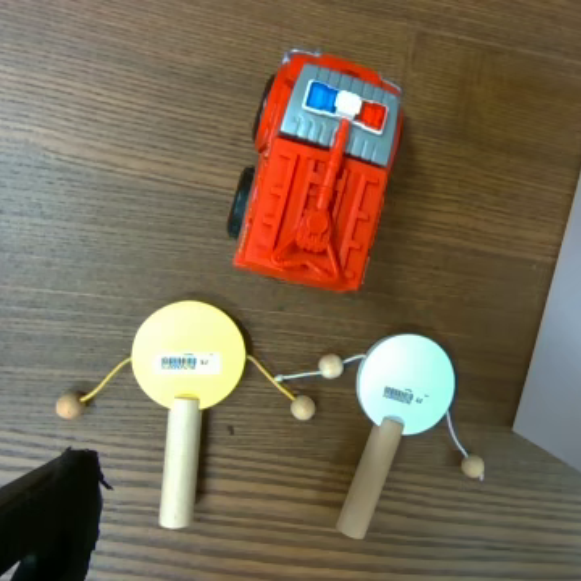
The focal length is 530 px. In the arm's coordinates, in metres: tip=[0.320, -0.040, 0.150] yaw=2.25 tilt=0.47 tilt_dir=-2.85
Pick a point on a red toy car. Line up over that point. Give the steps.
Red toy car: pixel (328, 120)
Spot straight below the gripper: (289, 351)
Error right in the image ≈ 0.008 m
Error up in the image ≈ 0.093 m
Image right, in the arm's axes = (cos(yaw), sin(yaw)) = (cos(2.25), sin(2.25)) = (-0.628, 0.778)
Image up, in the arm's axes = (-sin(yaw), cos(yaw)) = (-0.778, -0.628)
Move = error right * image right + error up * image up = 0.008 * (-0.628, 0.778) + 0.093 * (-0.778, -0.628) = (-0.077, -0.052) m
Goal = tip + move = (0.320, -0.040) + (-0.077, -0.052) = (0.243, -0.092) m
Length of the move = sqrt((-0.077)^2 + (-0.052)^2) = 0.093 m
Already lined up (within 0.02 m)? 0.093 >= 0.02, so no
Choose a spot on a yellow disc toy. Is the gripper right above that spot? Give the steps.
Yellow disc toy: pixel (188, 344)
Spot straight below the gripper: (289, 351)
Error right in the image ≈ -0.047 m
Error up in the image ≈ 0.006 m
Image right, in the arm's axes = (cos(yaw), sin(yaw)) = (cos(2.25), sin(2.25)) = (-0.628, 0.778)
Image up, in the arm's axes = (-sin(yaw), cos(yaw)) = (-0.778, -0.628)
Move = error right * image right + error up * image up = -0.047 * (-0.628, 0.778) + 0.006 * (-0.778, -0.628) = (0.025, -0.040) m
Goal = tip + move = (0.320, -0.040) + (0.025, -0.040) = (0.345, -0.080) m
Length of the move = sqrt(0.025^2 + (-0.040)^2) = 0.047 m
Lined up (within 0.02 m)? 0.047 >= 0.02, so no
